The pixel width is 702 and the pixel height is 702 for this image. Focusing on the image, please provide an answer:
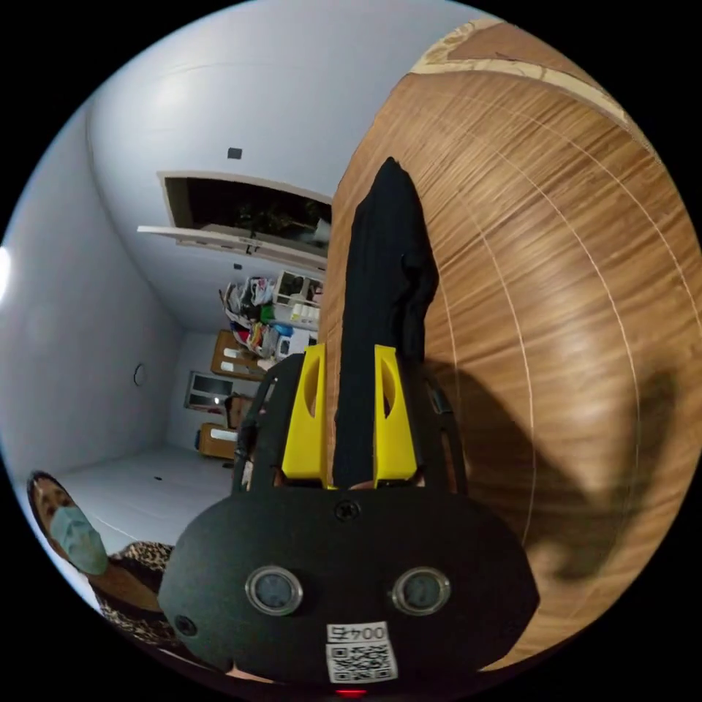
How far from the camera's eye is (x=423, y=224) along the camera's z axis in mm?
231

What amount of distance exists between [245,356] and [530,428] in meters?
4.848

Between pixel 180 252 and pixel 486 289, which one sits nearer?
pixel 486 289

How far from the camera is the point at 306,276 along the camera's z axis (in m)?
2.403

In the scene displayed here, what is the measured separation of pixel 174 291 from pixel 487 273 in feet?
13.880

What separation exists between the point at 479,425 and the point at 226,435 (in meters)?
4.778

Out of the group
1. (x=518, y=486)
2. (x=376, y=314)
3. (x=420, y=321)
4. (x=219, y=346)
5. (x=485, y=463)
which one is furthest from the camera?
(x=219, y=346)

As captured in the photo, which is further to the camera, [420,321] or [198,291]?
[198,291]

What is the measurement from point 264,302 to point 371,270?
2.394 meters

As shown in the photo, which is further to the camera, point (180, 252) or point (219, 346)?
point (219, 346)

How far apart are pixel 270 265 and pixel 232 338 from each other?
8.332ft

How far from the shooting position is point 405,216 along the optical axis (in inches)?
9.53

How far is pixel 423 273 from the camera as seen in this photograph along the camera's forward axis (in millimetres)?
210

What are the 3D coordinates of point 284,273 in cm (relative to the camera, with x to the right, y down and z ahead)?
(-84.2, -104.4, 233.8)

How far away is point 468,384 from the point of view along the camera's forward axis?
0.160 m

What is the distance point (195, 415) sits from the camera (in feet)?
12.714

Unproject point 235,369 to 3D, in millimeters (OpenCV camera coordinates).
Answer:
(-2641, 268, 4197)

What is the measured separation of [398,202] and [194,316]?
477.5cm

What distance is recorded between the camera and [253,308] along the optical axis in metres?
2.430

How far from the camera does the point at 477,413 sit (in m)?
0.146

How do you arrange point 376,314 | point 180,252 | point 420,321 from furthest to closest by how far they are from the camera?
1. point 180,252
2. point 376,314
3. point 420,321

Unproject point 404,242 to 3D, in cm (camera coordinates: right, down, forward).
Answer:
(6.8, -15.2, 24.2)

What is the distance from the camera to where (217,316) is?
3.510 meters
